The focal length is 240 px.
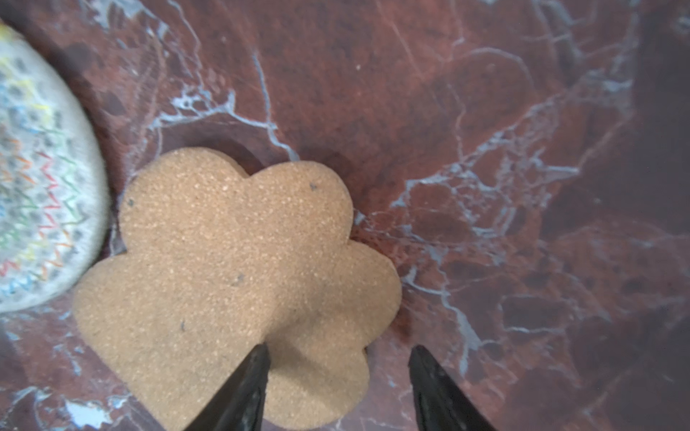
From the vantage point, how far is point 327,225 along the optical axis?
8.5cm

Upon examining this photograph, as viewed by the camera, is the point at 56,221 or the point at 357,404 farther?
the point at 357,404

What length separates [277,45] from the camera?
0.081 m

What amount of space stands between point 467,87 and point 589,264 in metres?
0.079

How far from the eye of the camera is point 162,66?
8.3cm

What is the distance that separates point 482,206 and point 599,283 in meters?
0.056

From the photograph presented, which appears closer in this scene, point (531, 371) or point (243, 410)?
point (243, 410)

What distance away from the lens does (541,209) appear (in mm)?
89

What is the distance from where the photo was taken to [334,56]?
0.266 ft

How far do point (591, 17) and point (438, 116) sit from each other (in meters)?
0.053

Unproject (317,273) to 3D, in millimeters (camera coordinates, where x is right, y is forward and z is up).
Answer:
(-7, 89, -19)

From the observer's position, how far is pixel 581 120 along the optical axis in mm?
83

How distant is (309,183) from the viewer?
3.24 inches

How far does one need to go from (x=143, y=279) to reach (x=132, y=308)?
13 millimetres

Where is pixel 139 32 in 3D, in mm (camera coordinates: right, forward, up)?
(-66, 81, 58)

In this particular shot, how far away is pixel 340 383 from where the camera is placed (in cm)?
9.9
